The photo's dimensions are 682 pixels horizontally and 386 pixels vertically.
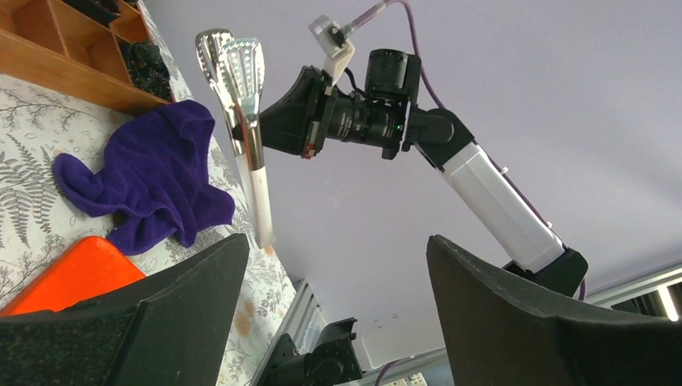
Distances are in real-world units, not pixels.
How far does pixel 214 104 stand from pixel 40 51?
1.461 feet

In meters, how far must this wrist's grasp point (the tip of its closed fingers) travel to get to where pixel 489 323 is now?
0.07

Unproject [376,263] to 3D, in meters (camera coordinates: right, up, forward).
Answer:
(0.080, -0.156, 0.812)

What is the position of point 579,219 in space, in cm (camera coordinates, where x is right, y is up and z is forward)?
(52.1, -5.1, 75.4)

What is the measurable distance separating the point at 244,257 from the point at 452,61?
705mm

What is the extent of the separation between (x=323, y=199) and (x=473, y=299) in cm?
70.1

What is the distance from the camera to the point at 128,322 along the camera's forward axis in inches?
2.59

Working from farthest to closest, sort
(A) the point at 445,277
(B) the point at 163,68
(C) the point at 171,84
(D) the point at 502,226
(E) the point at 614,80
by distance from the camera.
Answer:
(E) the point at 614,80 > (C) the point at 171,84 > (B) the point at 163,68 > (D) the point at 502,226 > (A) the point at 445,277

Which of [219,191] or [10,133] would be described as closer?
[10,133]

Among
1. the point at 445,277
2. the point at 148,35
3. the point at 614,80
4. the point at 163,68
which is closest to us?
the point at 445,277

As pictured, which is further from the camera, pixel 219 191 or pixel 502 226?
pixel 219 191

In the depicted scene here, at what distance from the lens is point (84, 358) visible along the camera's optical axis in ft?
0.18

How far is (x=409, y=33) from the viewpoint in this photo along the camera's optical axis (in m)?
0.72

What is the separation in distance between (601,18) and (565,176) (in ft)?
1.04

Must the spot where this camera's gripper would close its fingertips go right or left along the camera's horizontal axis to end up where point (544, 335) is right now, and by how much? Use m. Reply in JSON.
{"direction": "right", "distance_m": 0.040}

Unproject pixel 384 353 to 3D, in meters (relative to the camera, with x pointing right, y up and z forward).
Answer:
(0.057, -0.214, 0.470)

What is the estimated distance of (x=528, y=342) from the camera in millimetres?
69

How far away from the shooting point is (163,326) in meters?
0.08

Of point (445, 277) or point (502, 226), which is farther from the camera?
point (502, 226)

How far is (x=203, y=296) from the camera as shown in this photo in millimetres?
101

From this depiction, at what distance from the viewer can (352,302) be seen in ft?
2.74

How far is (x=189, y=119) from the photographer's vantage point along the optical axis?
49.2 centimetres

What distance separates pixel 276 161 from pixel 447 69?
41.9cm

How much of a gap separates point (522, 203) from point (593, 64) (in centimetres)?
48.0

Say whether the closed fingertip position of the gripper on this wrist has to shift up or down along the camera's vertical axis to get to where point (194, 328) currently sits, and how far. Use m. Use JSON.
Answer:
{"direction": "down", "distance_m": 0.018}

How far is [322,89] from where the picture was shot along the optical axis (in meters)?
0.40

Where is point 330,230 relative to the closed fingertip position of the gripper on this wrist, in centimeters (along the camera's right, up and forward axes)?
(-2.5, -5.9, 65.6)
